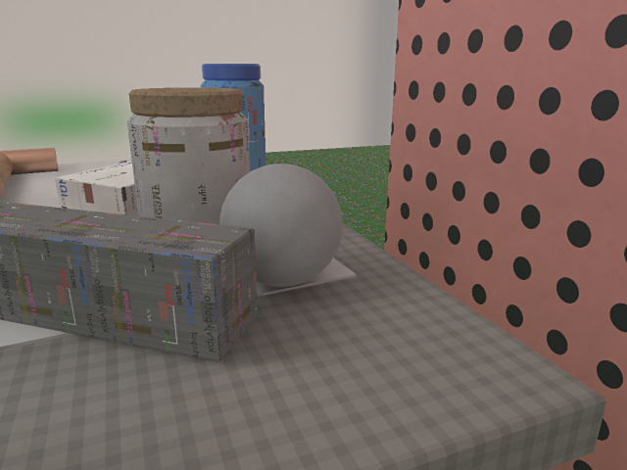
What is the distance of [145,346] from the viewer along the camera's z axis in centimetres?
20.5

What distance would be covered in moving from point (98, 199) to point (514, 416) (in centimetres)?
33.2

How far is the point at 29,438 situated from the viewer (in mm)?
158

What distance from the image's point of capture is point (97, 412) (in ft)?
0.558

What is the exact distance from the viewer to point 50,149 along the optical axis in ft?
1.772

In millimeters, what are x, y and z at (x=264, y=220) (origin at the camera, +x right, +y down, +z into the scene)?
(-24, -7, 228)

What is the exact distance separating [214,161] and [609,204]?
336mm

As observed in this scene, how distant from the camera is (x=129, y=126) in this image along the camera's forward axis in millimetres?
308

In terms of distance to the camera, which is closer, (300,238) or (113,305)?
(113,305)

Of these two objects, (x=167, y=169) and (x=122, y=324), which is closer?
(x=122, y=324)

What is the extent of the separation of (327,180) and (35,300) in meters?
3.633

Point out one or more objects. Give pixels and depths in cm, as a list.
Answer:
- ball [286, 221]: 22.8 cm

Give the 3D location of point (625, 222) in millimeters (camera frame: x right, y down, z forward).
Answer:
(261, -10, 399)

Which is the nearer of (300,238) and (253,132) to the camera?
(300,238)

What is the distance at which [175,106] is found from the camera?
0.290 metres

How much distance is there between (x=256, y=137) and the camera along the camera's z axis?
1.530ft

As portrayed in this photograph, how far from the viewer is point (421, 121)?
0.647m

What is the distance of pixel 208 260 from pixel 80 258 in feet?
0.199
